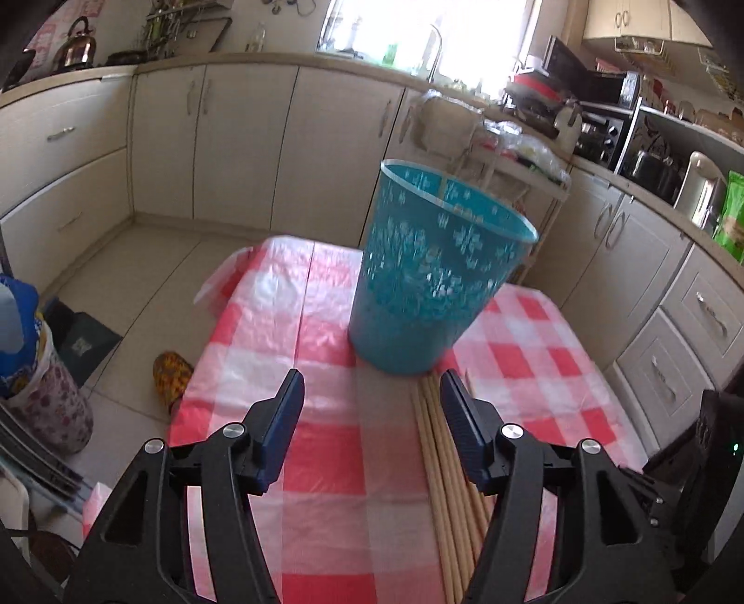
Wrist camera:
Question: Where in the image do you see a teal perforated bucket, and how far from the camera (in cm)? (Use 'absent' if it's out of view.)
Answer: x=433, y=274, 18.0 centimeters

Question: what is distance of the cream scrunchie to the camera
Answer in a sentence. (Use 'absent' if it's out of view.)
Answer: absent

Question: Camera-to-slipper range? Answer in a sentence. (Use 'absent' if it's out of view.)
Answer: The camera is 50.4 centimeters from the slipper.

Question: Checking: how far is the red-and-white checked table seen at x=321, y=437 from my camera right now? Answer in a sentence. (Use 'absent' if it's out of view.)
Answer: Its depth is about 18.7 centimeters.

